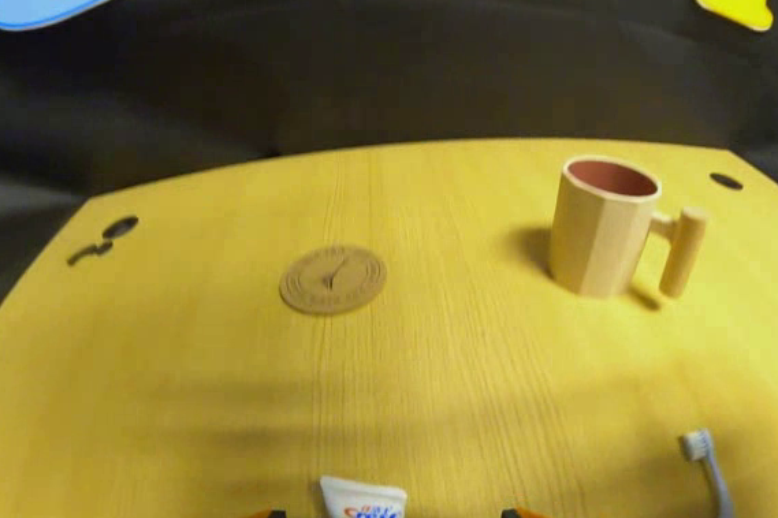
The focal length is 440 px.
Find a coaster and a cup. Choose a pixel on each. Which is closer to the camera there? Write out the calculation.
Coaster: at (332, 279), depth ≈ 37.4 cm
Cup: at (605, 226), depth ≈ 29.0 cm
Depths: 29.0 < 37.4
Closer: cup
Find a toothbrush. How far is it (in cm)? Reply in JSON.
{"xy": [717, 499], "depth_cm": 20.0}
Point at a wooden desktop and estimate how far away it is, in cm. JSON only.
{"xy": [140, 398], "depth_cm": 28.4}
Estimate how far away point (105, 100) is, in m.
0.40
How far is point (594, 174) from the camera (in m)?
0.33
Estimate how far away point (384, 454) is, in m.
0.25
